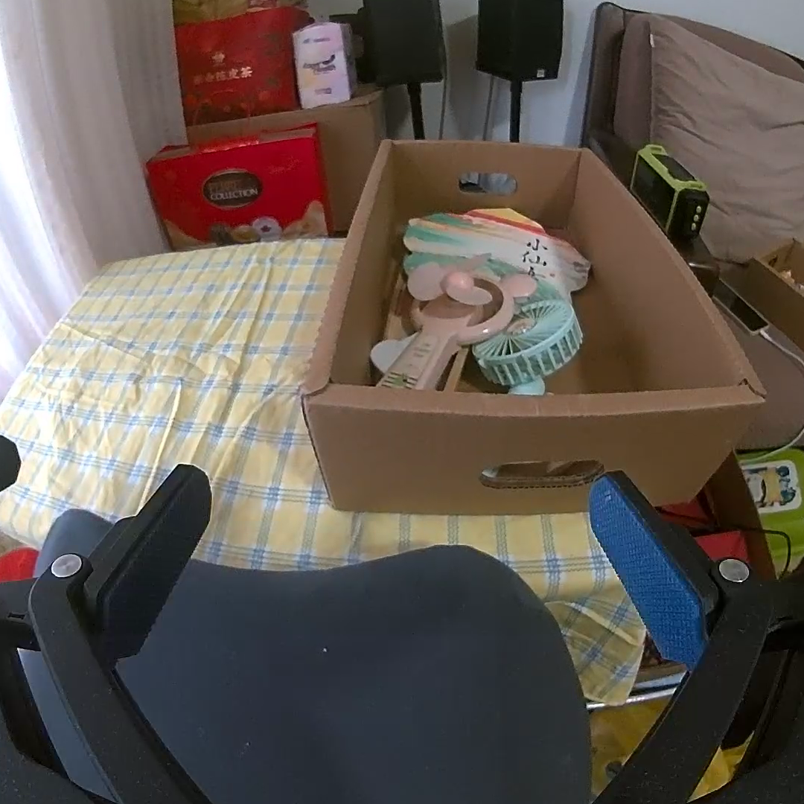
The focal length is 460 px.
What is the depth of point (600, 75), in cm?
93.3
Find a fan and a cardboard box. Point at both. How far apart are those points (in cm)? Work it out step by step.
Fan: pixel (542, 341), depth: about 29.9 cm
Cardboard box: pixel (657, 394), depth: about 19.4 cm
Offset in the image plane: about 3.7 cm
Depth offset = 29.9 - 19.4 = 10.5 cm
Straight-line distance = sqrt(offset in the image plane^2 + depth offset^2) = sqrt(3.7^2 + 10.5^2) = 11.1 cm
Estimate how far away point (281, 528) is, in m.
0.266
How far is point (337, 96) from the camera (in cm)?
77.4
